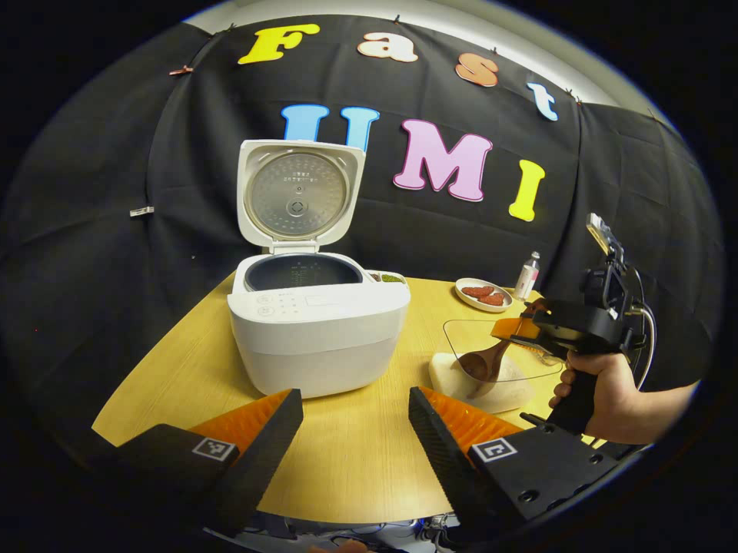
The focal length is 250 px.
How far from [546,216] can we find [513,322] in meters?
0.902

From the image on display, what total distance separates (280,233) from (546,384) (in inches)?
27.41

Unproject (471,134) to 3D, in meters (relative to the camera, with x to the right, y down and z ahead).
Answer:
(0.397, -0.605, 0.723)

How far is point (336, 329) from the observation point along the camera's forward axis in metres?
0.267

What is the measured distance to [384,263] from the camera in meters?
0.904

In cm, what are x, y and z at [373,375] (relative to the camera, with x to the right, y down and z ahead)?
(0.8, 16.7, 34.1)

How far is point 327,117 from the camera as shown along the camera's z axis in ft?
2.172

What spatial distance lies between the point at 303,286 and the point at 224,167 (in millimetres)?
606

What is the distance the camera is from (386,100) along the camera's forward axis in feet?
2.137

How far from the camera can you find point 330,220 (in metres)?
0.509

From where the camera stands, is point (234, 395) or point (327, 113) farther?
point (327, 113)

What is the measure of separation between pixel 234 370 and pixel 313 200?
39.6 cm

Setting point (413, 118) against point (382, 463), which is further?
point (413, 118)

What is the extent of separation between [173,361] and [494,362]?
556mm

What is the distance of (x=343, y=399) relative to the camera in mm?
338

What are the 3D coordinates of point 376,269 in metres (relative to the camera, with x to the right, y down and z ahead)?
(0.028, -0.031, 0.909)

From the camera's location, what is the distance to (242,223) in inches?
16.77

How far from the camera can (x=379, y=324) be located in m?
0.289

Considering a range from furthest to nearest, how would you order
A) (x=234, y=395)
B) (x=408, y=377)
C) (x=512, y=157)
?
(x=512, y=157) > (x=408, y=377) > (x=234, y=395)

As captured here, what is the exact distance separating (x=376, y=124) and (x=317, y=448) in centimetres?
96.4

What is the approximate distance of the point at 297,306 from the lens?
10.34 inches

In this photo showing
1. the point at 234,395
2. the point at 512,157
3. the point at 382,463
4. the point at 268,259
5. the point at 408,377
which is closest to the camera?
the point at 382,463

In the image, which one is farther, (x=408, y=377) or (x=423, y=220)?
(x=423, y=220)
